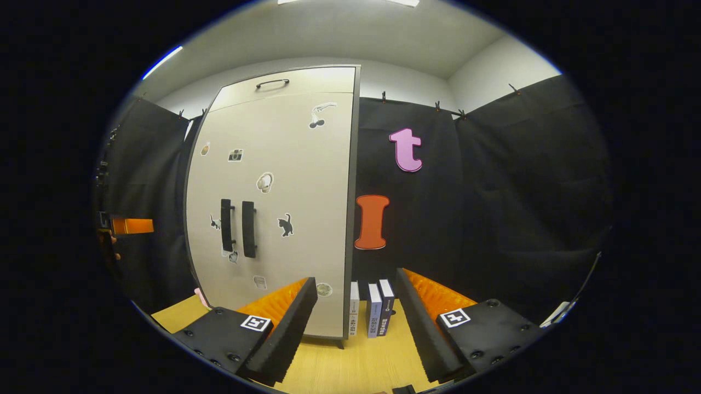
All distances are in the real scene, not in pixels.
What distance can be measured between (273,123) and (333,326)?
0.72m

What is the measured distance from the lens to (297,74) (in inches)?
17.50

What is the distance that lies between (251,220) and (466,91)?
7.073ft

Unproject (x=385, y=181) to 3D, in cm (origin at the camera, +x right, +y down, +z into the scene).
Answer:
(19.3, -12.0, 94.1)

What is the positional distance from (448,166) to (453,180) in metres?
0.11

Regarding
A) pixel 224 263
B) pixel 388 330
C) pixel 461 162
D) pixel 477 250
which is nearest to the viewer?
pixel 224 263

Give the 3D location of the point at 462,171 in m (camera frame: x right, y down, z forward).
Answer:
(0.717, -0.220, 0.944)

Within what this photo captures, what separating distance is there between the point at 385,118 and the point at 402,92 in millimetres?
723

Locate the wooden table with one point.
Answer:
(356,366)

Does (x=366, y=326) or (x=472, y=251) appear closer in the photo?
(x=366, y=326)

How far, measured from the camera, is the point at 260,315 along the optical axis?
0.07 m

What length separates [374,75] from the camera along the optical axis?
1362mm

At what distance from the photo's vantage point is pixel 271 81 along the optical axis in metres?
0.43

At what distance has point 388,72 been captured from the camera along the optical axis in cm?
137.6

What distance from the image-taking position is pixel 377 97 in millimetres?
1143

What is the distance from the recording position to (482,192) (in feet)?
2.62

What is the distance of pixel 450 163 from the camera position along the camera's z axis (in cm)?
94.3

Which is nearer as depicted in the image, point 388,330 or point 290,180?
point 290,180
